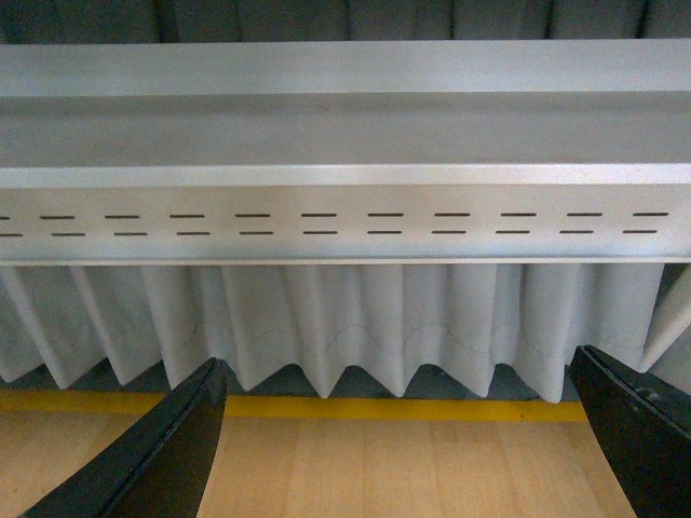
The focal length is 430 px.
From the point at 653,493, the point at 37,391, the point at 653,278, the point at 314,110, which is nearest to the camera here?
the point at 653,493

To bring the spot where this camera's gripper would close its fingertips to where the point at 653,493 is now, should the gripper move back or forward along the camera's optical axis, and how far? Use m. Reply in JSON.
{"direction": "back", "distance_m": 0.024}

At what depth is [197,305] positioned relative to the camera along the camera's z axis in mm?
776

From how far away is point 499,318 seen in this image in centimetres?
78.3

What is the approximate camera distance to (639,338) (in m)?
0.704

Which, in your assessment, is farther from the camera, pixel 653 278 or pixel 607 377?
pixel 653 278

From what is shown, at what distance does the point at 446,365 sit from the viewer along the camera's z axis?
29.33 inches

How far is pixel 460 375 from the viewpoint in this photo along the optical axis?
2.377 feet

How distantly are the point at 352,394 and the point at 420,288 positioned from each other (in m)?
0.245

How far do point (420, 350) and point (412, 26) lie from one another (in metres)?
0.509

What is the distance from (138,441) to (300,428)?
2.447 feet

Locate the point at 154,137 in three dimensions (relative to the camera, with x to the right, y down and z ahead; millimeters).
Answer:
(-204, -136, 457)

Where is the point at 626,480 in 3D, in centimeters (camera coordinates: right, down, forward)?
(5.5, 4.2, 8.3)

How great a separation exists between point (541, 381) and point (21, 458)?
2.870ft

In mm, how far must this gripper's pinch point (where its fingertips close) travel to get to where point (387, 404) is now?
744

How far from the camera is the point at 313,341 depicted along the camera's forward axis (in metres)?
0.739

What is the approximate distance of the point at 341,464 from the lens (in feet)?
2.351

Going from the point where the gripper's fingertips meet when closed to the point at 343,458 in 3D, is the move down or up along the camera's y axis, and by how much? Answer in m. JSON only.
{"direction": "down", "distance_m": 0.305}

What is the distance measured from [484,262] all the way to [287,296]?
1.084ft

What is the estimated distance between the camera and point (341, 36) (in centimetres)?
54.1

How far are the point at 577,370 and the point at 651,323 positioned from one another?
0.754m

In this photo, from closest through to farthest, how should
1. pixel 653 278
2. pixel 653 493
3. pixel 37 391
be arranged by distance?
pixel 653 493, pixel 653 278, pixel 37 391

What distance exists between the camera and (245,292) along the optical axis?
724mm

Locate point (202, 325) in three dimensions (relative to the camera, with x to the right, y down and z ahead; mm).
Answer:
(-265, 113, 791)

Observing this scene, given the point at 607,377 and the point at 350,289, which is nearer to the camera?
the point at 607,377

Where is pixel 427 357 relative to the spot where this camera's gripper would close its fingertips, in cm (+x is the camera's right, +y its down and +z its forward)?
(13.4, 14.2, 65.3)

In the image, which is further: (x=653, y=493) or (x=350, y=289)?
(x=350, y=289)
